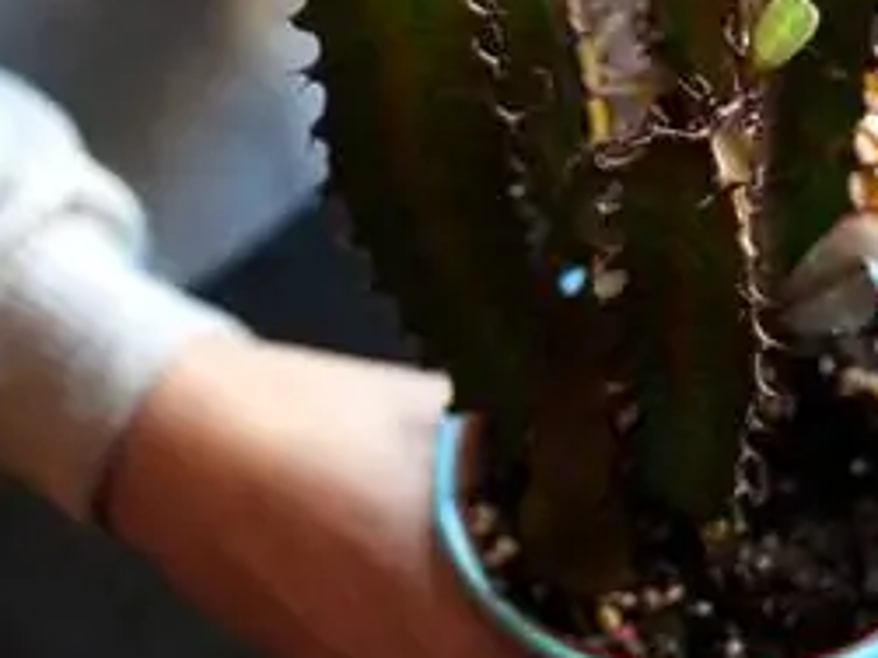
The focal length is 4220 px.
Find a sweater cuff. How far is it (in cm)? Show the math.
Pixel: (71, 358)
Edges: (15, 477), (124, 243)
Size in pixels = √((124 - 15)² + (477 - 243)²) = 258 px
Real size ≈ 5.9 cm
Depth = focal length × real size / size in pixels = 4220 × 5.9 / 258 = 96.5 cm
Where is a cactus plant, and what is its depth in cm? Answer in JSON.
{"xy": [599, 162], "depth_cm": 82.0}
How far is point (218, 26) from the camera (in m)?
1.153
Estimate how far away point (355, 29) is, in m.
0.834
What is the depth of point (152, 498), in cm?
97.0
